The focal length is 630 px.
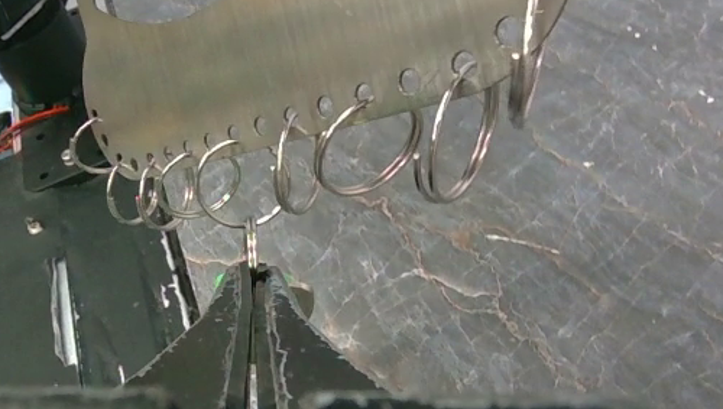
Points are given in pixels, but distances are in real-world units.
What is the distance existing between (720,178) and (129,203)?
0.309 metres

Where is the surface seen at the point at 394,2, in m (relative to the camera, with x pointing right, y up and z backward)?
(0.005, 0.032, -0.100)

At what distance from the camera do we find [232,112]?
0.441 ft

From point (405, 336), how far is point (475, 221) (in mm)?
71

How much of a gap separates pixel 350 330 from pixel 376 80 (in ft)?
0.678

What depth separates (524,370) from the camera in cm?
27.7

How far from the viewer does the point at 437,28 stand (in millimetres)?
97

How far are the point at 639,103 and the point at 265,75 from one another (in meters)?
0.288

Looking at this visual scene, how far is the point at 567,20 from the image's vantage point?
40.7cm

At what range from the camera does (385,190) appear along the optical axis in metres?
0.345

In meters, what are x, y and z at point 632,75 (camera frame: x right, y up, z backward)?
(0.147, 0.071, -0.372)

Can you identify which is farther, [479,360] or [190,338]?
[479,360]

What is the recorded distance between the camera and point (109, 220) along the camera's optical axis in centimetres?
35.4

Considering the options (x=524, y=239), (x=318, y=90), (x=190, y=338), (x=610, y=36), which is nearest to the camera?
(x=190, y=338)

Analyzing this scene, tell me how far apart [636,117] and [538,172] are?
6.2cm

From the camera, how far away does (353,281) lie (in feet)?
1.027

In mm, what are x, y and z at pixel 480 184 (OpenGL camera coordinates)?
(60, 10, -339)

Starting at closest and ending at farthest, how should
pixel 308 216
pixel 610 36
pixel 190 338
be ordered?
pixel 190 338, pixel 308 216, pixel 610 36

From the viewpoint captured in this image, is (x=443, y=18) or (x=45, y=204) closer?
(x=443, y=18)

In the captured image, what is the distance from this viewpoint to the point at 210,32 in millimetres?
132

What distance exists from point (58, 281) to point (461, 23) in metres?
0.307

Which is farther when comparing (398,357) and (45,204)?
(45,204)

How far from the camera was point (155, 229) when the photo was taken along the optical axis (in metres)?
0.347
